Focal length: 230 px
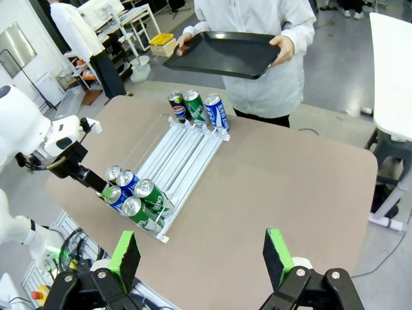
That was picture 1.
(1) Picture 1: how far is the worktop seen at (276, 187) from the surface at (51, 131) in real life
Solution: 21.5 inches
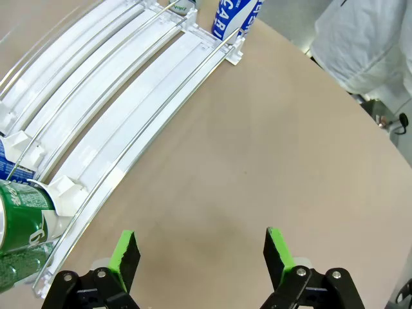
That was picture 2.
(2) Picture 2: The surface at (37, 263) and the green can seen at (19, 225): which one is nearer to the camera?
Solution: The green can seen at (19, 225)
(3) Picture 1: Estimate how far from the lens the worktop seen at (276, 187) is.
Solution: 23.7 inches
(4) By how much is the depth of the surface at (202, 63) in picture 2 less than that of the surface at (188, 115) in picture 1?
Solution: 22.0 inches
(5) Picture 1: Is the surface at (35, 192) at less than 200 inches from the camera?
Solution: Yes
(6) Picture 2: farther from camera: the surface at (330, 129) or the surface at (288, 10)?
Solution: The surface at (288, 10)
